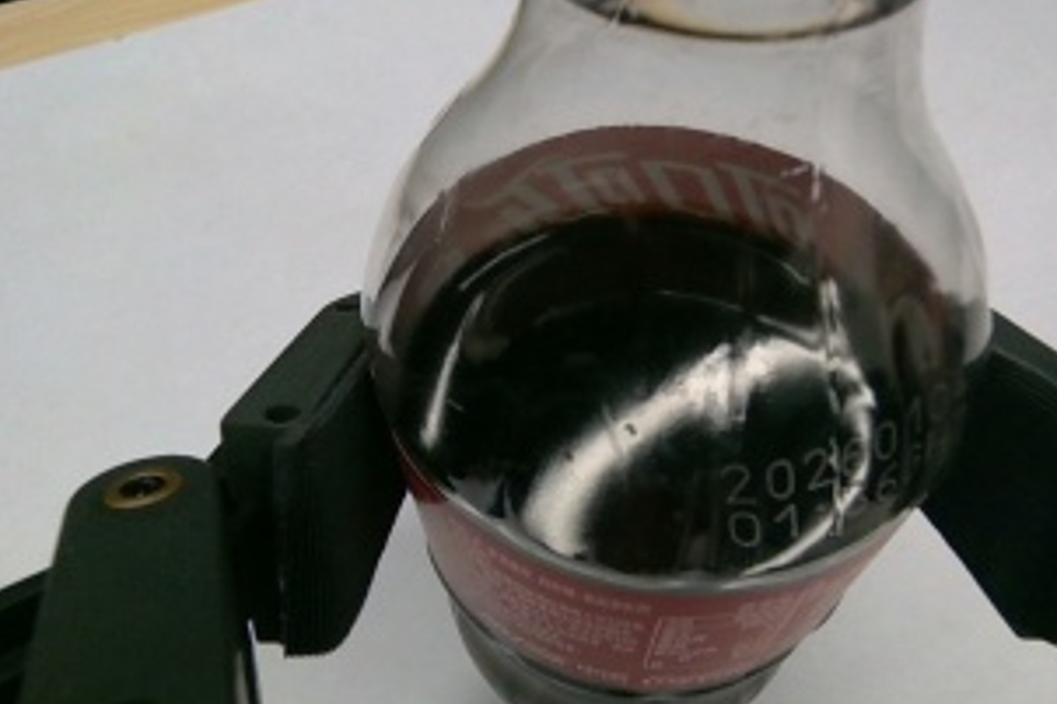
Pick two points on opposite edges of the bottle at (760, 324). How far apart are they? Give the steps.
Real span ~ 6.6 cm
Endpoints: (369, 301), (984, 338)
Span in pixels = sqrt((984 - 369)**2 + (338 - 301)**2) = 616 px
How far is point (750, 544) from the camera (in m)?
0.069
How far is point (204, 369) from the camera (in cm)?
23.1
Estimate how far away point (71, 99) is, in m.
0.306
